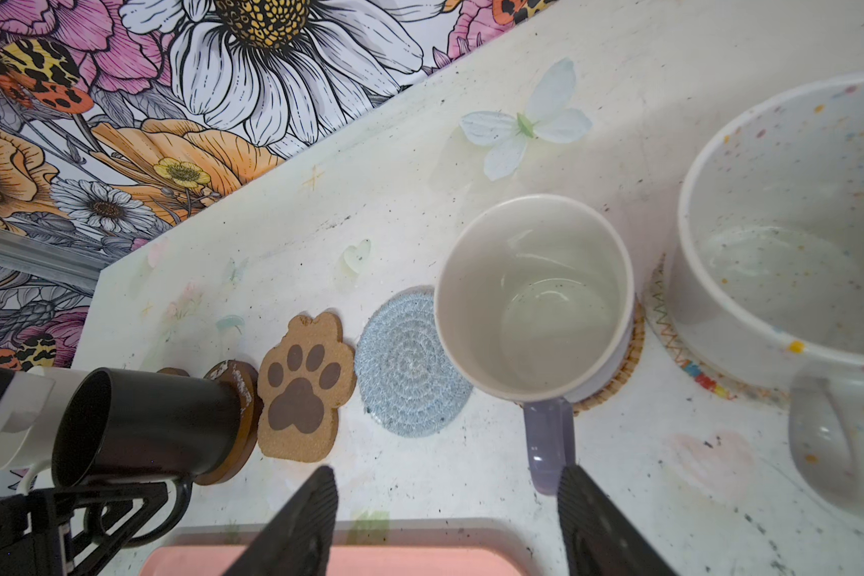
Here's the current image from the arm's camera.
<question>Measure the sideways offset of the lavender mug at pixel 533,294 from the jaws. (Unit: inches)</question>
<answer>2.2 to the right</answer>
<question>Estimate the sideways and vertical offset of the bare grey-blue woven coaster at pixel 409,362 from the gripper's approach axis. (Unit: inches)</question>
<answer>1.2 to the left / 3.1 down</answer>
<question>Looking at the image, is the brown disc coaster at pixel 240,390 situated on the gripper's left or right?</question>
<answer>left</answer>
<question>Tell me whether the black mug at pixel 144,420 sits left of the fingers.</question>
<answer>Yes</answer>
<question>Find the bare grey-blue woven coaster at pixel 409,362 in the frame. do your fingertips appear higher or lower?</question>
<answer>Lower</answer>
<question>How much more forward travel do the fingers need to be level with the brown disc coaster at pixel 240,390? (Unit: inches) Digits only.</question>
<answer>7.5</answer>
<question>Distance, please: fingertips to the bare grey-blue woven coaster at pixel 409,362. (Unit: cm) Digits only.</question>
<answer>16.9</answer>
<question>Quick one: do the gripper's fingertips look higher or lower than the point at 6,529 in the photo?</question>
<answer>Higher</answer>
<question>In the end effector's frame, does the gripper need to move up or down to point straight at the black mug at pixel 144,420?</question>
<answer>down</answer>
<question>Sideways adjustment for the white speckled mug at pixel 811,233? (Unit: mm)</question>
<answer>179 to the right</answer>
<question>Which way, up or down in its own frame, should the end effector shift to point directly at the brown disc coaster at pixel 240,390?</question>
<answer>down</answer>
